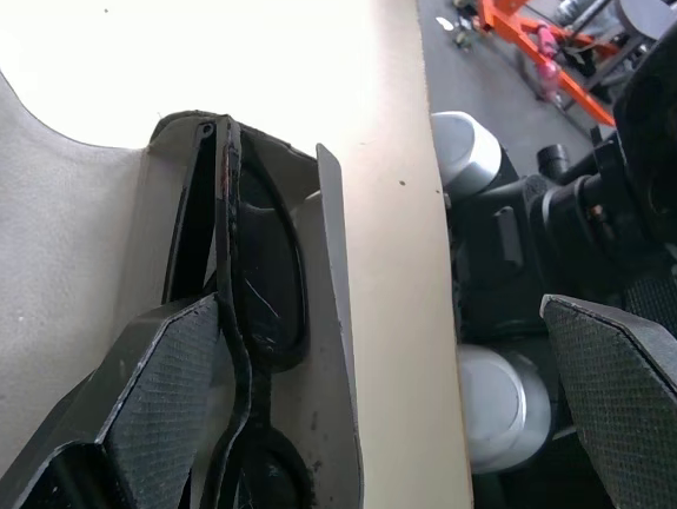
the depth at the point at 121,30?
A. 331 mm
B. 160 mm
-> B
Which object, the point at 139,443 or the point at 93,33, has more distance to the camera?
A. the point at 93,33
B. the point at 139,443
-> A
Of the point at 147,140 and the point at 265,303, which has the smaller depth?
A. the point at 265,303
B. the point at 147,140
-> A
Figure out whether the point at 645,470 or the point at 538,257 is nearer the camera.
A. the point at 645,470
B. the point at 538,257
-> A
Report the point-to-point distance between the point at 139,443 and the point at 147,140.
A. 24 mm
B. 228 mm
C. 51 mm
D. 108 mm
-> D
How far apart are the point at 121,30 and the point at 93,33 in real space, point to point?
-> 10 mm
